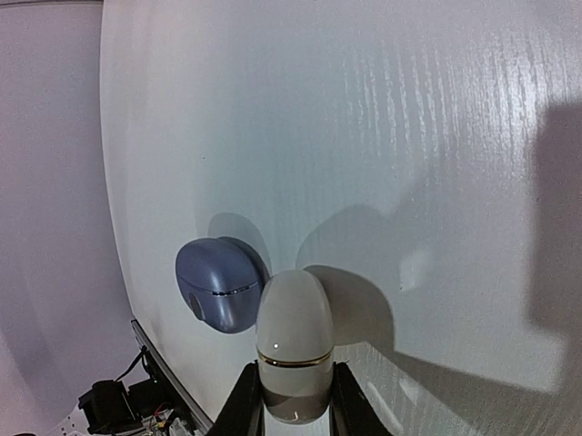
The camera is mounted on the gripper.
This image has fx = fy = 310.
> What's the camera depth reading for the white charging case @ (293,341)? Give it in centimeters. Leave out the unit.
7.6
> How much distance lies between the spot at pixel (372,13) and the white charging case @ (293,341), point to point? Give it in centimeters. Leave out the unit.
9.7
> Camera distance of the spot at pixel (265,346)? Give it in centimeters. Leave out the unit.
7.8
